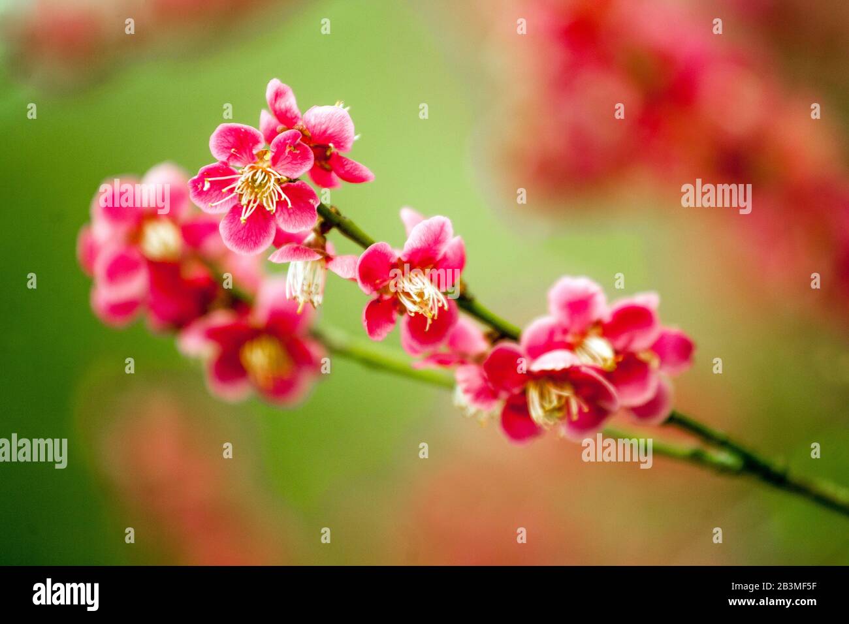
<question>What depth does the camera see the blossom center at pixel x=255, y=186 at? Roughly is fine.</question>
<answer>184 millimetres</answer>
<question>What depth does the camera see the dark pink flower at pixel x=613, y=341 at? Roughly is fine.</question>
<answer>206 millimetres</answer>
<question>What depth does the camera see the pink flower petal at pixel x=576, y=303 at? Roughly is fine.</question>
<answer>204 millimetres</answer>
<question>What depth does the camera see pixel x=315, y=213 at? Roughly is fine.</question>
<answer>181 millimetres</answer>
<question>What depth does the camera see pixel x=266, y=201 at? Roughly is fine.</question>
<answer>182 millimetres</answer>
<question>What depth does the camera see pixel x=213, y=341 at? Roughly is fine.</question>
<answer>239 millimetres</answer>
